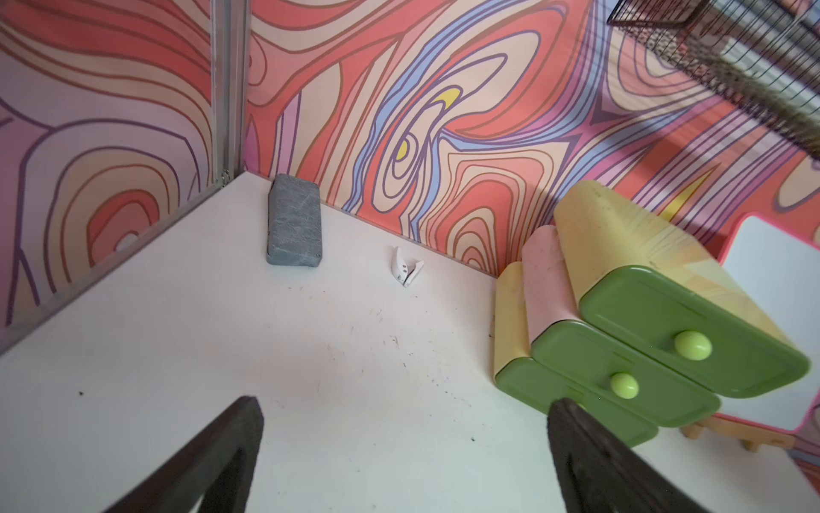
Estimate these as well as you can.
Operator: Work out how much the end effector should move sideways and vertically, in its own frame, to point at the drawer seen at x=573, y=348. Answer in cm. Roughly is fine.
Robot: 17 to the right, then 14 down
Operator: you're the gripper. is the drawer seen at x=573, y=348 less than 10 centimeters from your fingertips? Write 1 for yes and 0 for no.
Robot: 0
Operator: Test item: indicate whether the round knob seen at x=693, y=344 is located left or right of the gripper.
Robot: right
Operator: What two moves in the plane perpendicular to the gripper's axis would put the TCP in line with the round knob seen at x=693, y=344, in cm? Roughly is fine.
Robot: 25 to the right, then 10 down
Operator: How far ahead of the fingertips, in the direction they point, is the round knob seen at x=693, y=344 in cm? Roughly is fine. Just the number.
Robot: 13
